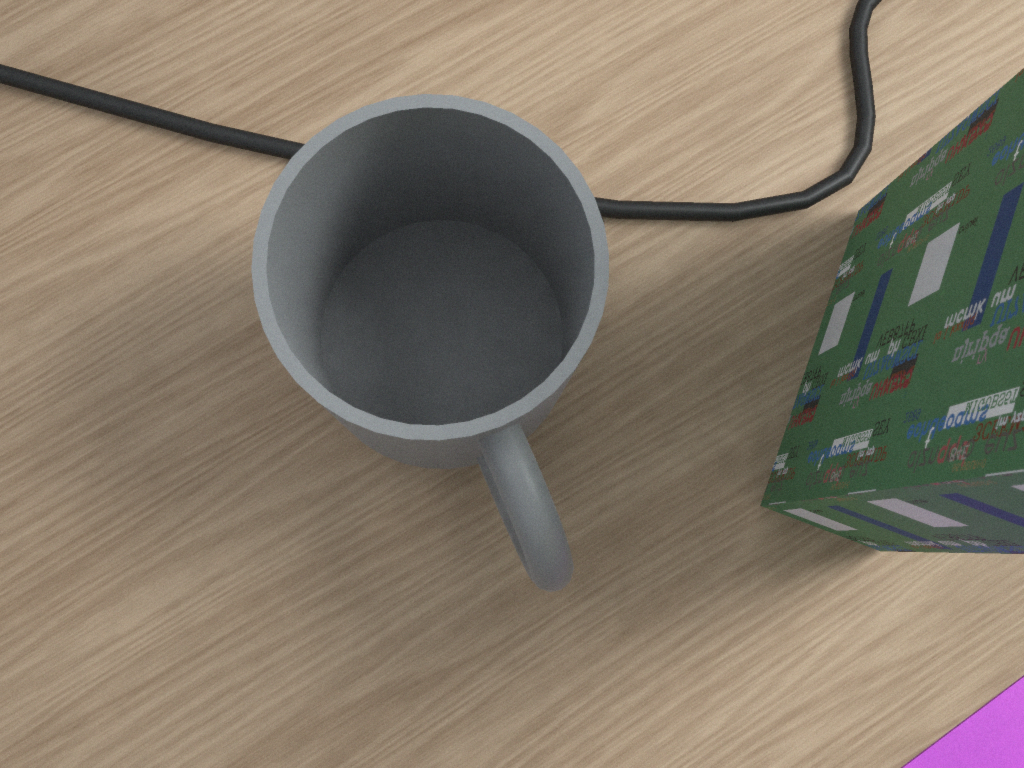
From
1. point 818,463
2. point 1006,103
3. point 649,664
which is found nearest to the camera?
point 1006,103

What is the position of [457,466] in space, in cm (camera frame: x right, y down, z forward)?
(-1.5, 2.2, 27.8)

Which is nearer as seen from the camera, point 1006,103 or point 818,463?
point 1006,103

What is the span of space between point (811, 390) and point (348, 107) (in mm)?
154

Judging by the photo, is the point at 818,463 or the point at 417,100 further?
the point at 818,463

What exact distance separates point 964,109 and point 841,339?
0.09m

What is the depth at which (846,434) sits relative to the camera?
233mm

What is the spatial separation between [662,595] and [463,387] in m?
0.08

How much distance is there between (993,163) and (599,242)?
8.0cm

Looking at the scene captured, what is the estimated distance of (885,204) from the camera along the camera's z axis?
27.2cm

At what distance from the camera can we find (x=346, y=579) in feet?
0.91

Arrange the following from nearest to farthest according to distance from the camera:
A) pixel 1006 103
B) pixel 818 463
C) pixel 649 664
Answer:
pixel 1006 103, pixel 818 463, pixel 649 664

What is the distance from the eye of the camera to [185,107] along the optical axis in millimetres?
296

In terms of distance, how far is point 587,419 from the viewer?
286mm

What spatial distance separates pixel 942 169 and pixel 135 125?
0.712ft

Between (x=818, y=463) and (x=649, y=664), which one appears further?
(x=649, y=664)

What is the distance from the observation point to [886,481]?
7.81 inches

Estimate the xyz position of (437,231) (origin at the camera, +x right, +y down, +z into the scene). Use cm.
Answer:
(-2.1, -4.3, 28.9)

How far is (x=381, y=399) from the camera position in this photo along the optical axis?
0.28 m

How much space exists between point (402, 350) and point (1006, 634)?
184mm

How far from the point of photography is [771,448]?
28.7cm

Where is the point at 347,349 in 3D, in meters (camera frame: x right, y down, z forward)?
(-0.045, -0.010, 0.282)

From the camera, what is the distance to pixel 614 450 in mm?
285
